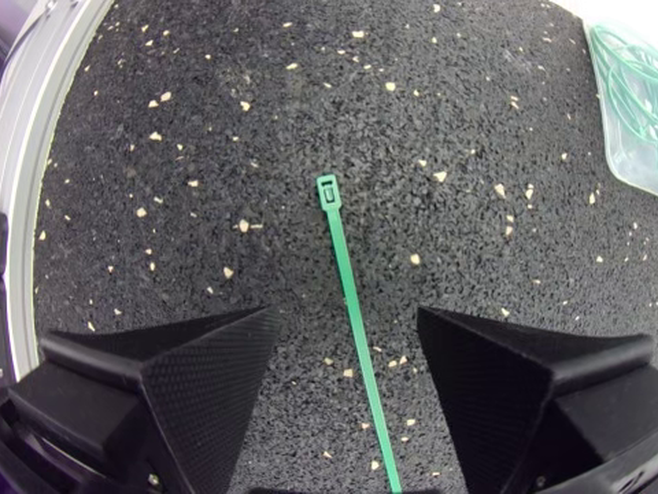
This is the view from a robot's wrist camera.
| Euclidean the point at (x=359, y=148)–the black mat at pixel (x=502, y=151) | 7.2 cm |
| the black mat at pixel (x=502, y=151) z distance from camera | 13.2 cm |
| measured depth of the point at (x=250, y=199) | 13.4 cm |
